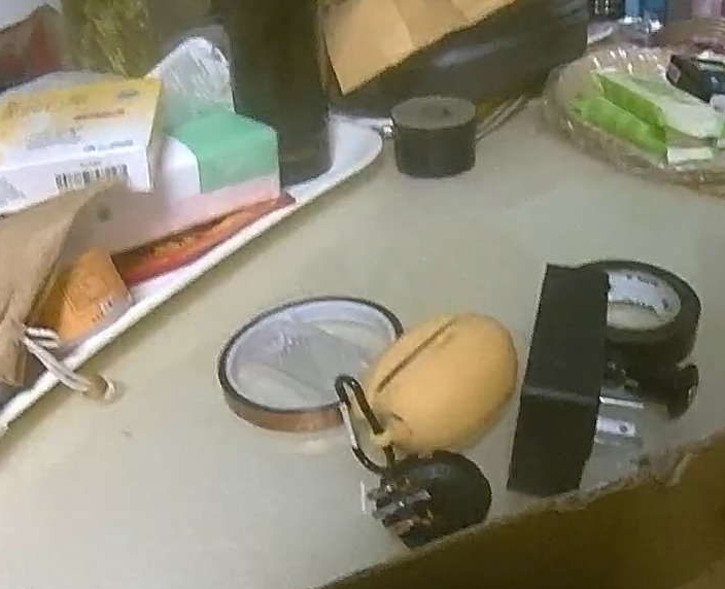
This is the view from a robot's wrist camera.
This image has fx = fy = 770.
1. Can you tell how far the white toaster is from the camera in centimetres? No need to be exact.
white toaster not visible
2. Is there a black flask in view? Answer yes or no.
yes
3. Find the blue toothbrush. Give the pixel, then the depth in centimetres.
no blue toothbrush visible
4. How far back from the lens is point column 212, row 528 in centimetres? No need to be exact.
29 centimeters
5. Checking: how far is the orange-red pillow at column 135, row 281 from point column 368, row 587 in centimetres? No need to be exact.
can't see any orange-red pillow
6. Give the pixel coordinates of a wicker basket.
column 691, row 114
